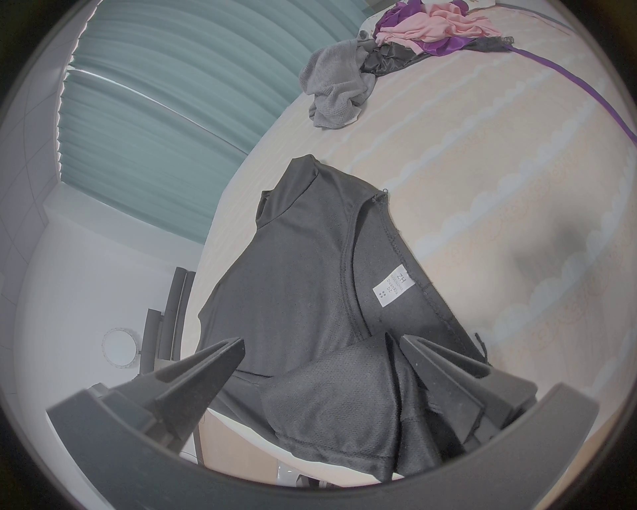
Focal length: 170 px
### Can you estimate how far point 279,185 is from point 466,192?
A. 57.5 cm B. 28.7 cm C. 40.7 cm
B

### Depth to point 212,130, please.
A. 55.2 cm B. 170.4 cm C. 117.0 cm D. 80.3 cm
C

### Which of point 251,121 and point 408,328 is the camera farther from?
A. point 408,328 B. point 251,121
B

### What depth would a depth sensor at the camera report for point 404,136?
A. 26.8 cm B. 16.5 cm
B

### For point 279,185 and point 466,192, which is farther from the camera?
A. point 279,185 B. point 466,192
A

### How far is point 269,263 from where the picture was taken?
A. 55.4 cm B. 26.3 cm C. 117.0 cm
B

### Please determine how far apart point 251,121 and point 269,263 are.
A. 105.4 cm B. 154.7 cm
B

